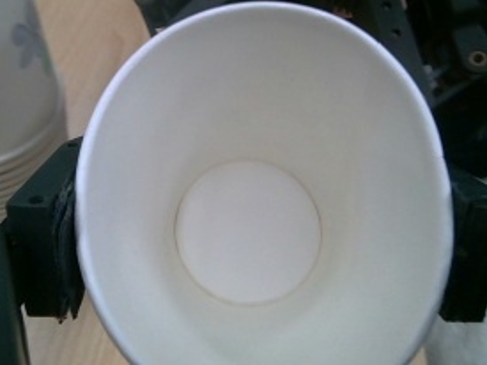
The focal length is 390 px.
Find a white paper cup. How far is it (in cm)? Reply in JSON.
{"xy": [264, 201], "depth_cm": 11.6}
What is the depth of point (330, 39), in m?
0.081
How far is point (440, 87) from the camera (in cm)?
13.5
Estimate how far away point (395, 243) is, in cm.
7.9
